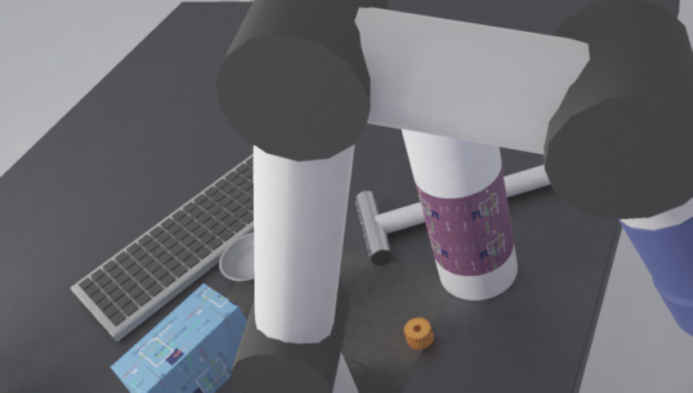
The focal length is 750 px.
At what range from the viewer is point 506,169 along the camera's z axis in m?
0.96

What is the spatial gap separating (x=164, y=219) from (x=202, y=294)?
248mm

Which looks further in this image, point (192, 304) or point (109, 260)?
point (109, 260)

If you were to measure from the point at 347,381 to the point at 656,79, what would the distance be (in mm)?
419

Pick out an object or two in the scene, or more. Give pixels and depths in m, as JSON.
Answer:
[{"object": "keyboard", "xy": [171, 254], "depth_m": 0.983}, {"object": "gear", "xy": [418, 333], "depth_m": 0.780}]

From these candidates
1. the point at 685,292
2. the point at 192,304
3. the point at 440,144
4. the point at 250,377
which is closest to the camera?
the point at 685,292

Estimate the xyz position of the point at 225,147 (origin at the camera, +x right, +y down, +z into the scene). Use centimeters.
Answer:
(-18.9, -7.6, 115.8)

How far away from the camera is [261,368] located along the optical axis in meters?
0.61

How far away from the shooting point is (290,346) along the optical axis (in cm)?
60.0

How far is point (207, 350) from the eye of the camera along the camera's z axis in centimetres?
78.6

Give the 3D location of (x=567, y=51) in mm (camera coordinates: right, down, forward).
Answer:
(120, -79, 404)

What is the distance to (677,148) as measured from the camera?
0.38 meters

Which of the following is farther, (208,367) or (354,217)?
(354,217)

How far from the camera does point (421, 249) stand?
35.22 inches

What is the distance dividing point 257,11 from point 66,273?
732mm

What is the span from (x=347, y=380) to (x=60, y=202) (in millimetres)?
672

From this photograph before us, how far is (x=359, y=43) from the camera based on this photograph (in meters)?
0.41

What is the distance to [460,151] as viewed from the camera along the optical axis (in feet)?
2.23
